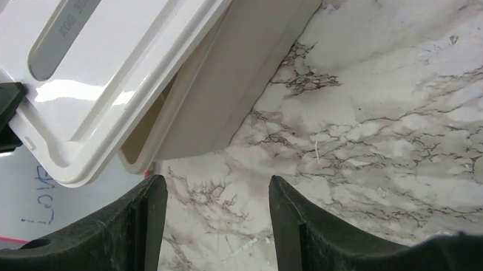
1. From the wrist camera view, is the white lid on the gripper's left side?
Yes
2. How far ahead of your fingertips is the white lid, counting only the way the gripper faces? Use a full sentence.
In the pointing direction, the distance still to close between the jaws and the white lid is 5.9 inches.
